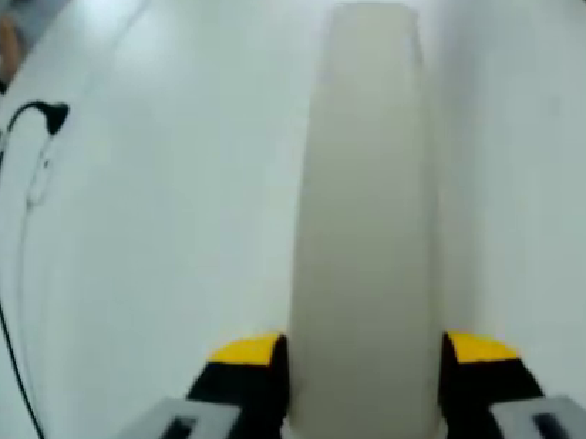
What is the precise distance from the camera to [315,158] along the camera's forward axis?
0.376ft

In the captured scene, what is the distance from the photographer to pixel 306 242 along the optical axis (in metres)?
0.11

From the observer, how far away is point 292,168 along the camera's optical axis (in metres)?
0.15

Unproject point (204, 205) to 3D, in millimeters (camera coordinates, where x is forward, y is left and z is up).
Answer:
(158, 49, 7)

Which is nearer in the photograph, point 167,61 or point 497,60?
point 497,60

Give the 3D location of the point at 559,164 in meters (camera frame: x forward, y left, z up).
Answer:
(0.115, -0.147, 0.031)

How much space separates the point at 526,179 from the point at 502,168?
15mm

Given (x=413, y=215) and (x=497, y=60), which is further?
(x=497, y=60)

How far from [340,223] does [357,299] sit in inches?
1.07

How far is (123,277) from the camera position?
159 millimetres

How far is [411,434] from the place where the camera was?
80mm

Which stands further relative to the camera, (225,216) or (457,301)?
(225,216)

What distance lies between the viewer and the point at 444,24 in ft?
0.54

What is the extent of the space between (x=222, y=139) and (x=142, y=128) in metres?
0.08

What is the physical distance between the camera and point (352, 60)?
0.12 meters

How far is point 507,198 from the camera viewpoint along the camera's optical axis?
4.71 inches

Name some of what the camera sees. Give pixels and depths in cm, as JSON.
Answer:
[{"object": "white tabletop", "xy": [171, 223], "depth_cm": 16.0}]

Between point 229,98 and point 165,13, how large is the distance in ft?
0.67
